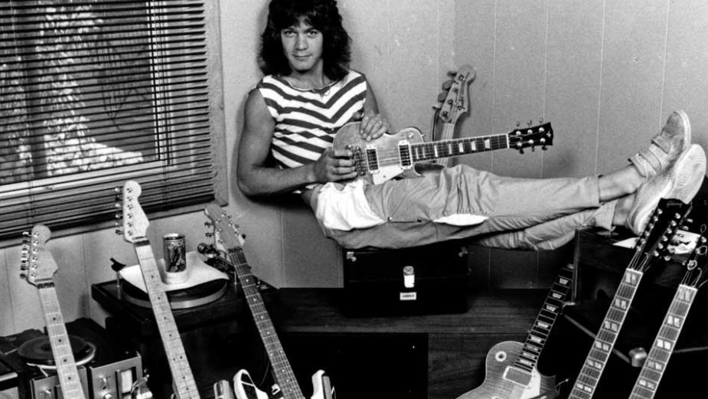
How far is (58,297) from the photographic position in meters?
2.58

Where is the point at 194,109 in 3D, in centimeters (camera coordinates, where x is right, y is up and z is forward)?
(-51, 28, 274)

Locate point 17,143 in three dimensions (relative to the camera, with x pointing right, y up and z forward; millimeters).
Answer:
(-949, 157, 2432)

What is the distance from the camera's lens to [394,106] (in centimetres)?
314

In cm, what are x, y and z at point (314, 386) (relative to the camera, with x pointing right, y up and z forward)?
(-10, -47, 218)

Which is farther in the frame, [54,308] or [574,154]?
[574,154]

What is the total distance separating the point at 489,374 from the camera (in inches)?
91.4

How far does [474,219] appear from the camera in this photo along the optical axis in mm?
2326

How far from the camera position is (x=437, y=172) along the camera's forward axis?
98.6 inches

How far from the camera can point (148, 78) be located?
2629mm

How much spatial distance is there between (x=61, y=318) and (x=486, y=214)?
1121 millimetres

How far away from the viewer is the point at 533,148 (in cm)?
237

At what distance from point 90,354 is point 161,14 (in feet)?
3.41

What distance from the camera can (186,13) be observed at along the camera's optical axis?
8.65 ft

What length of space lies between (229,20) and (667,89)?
4.37ft

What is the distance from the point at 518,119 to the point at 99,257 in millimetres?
1462

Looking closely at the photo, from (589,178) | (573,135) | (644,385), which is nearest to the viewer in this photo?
(644,385)

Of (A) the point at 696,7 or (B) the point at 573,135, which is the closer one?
(A) the point at 696,7

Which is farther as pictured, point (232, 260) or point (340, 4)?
point (340, 4)

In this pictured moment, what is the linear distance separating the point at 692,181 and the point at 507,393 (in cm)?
70

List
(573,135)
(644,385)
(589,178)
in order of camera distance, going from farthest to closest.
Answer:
(573,135) > (589,178) > (644,385)

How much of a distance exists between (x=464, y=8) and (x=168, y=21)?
1.10 m

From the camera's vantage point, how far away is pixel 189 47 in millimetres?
2654
